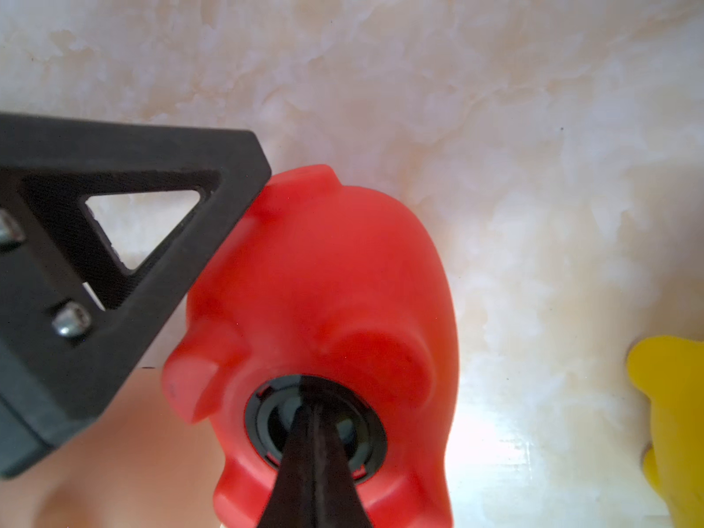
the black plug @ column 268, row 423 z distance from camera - 3.2 inches.
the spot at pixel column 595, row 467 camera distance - 6.7 inches.
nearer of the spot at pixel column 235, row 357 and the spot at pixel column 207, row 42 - The spot at pixel column 235, row 357.
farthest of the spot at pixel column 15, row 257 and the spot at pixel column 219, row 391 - The spot at pixel column 219, row 391.
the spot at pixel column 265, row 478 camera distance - 3.4 inches.
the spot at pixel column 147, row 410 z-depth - 5.5 inches.
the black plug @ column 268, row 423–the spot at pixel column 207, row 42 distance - 8.5 inches.
